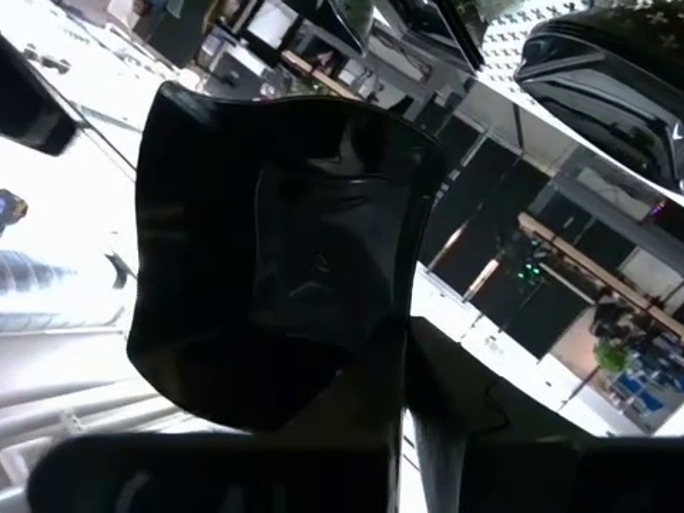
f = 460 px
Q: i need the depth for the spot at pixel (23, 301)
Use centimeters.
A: 292.2cm
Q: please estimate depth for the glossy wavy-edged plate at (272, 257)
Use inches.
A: 5.0in
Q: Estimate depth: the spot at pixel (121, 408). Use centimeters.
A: 308.7cm
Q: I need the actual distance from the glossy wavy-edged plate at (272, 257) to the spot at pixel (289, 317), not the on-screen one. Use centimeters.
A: 1.7cm
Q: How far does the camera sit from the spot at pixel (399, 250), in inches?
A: 4.5in
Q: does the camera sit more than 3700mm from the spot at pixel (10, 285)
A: no
